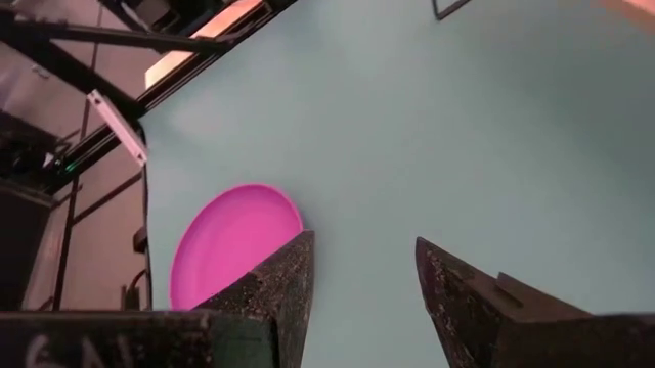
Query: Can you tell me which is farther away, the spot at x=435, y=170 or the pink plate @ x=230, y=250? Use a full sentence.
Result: Of the spot at x=435, y=170 and the pink plate @ x=230, y=250, the more distant from the viewpoint is the pink plate @ x=230, y=250.
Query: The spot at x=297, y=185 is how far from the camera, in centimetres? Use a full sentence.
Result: The camera is separated from the spot at x=297, y=185 by 42.6 cm.
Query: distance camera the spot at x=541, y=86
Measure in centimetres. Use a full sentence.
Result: From where the picture was taken, the spot at x=541, y=86 is about 34.5 cm away.
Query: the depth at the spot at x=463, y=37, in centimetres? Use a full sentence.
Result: From where the picture was taken, the spot at x=463, y=37 is about 41.6 cm away.
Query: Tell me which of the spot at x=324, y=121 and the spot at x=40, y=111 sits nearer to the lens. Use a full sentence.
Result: The nearer to the camera, of the spot at x=324, y=121 and the spot at x=40, y=111, is the spot at x=324, y=121.
